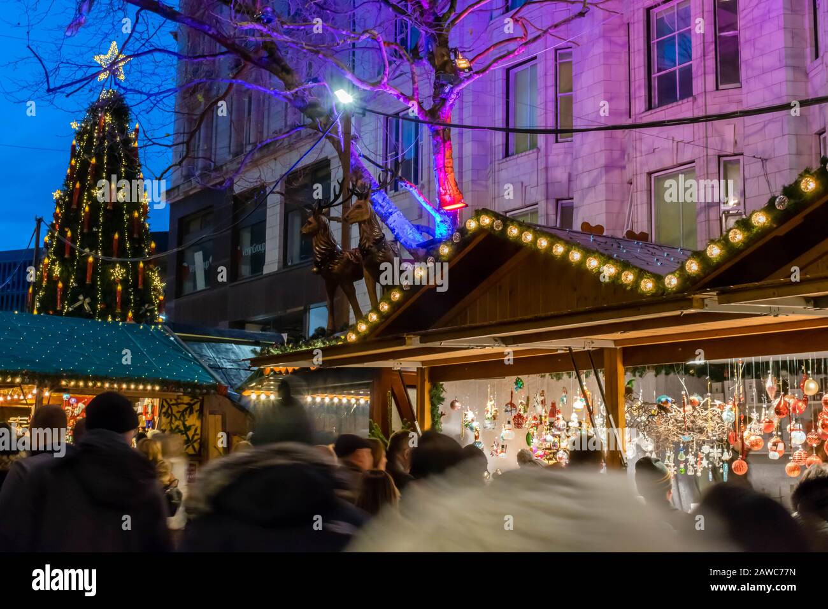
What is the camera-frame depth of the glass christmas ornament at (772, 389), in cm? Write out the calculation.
Edge pixels: (769, 374), (773, 400)
Real size parallel to the image plane: about 30.2 cm
Size in pixels = sqrt((773 - 769)^2 + (400 - 374)^2) = 26 px
Focal length: about 870 px
Depth = focal length * real size / size in pixels = 870 * 30.2 / 26 = 1010.5 cm
